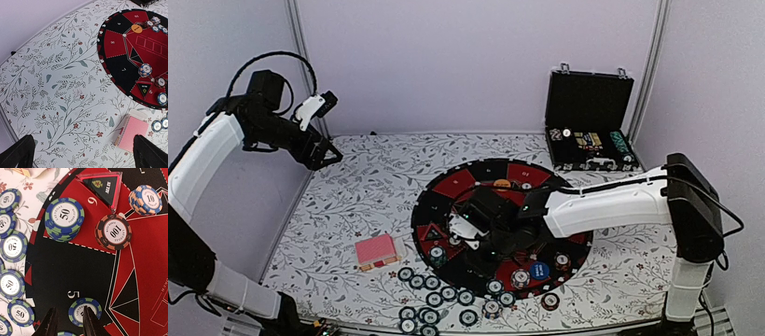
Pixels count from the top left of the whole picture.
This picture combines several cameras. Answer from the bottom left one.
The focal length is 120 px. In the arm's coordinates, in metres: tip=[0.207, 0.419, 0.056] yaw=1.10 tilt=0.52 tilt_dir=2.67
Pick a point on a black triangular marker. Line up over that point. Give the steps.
Black triangular marker: at (102, 185)
Spot straight below the gripper: (69, 299)
Gap right in the picture ≈ 0.046 m
Gap up in the picture ≈ 0.140 m
Picture right, in the arm's axes = (cos(yaw), sin(yaw)) = (cos(1.10), sin(1.10)) = (0.454, 0.891)
Picture up, in the arm's axes = (-sin(yaw), cos(yaw)) = (-0.891, 0.454)
Move = gap right × picture right + gap up × picture up = 0.046 × (0.454, 0.891) + 0.140 × (-0.891, 0.454) = (-0.104, 0.105) m
Target = tip + move = (0.207, 0.419) + (-0.104, 0.105) = (0.103, 0.524) m
Distance to move = √((-0.104)² + 0.105²) = 0.148 m
Lined up already (within 0.02 m)? 0.148 ≥ 0.02, so no
